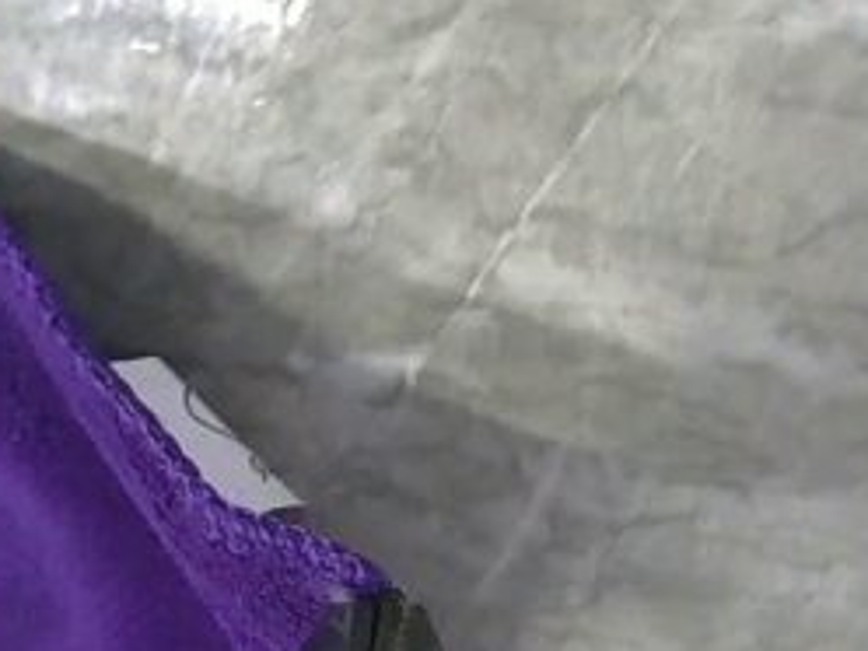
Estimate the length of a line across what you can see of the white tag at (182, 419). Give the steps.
True size: about 2.7 cm
Edge pixels: (125, 362), (274, 510)
Size in the image = sqrt((274 - 125)^2 + (510 - 362)^2) = 210 px
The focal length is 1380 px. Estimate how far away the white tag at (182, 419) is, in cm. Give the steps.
Distance = focal length * true size / size in the image = 1380 * 2.7 / 210 = 17.7 cm
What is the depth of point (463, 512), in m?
0.180
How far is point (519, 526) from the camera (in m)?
0.179
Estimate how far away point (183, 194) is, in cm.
16.2
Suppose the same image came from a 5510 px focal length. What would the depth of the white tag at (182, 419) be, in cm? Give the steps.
Distance = focal length * true size / size in the image = 5510 * 2.7 / 210 = 70.8 cm
